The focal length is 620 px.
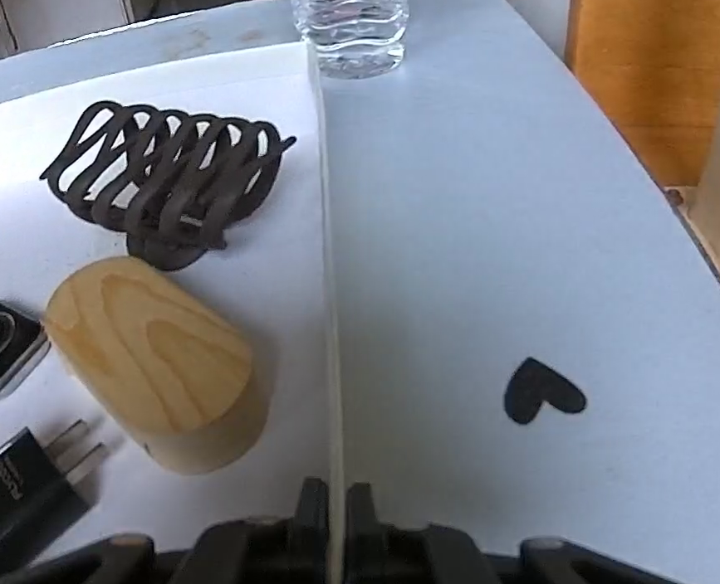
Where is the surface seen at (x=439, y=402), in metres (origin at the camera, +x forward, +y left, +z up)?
(0.191, -0.025, -0.035)

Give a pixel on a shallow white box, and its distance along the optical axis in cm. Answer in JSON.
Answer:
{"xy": [328, 269], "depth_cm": 23.6}

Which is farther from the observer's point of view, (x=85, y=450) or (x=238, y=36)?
(x=238, y=36)

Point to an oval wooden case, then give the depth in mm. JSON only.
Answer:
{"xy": [162, 368], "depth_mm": 175}

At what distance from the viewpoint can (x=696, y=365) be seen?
0.192 m

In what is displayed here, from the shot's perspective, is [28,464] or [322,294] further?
[322,294]

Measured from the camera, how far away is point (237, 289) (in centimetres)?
23.1

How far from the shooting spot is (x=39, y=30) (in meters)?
2.413

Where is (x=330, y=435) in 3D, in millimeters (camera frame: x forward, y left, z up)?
(183, 9, -43)

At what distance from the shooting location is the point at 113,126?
9.31 inches

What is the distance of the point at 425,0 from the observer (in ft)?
1.494

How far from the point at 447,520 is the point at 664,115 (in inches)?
13.89

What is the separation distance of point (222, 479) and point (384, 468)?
0.048 m

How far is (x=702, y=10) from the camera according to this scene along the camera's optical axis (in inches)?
13.08

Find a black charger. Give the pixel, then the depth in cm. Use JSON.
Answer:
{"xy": [21, 509], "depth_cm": 14.5}

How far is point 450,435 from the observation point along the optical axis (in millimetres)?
182

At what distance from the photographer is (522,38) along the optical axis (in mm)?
388

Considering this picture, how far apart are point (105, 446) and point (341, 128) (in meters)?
0.202

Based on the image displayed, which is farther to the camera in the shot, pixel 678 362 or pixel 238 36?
pixel 238 36

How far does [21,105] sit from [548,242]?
26.7 cm
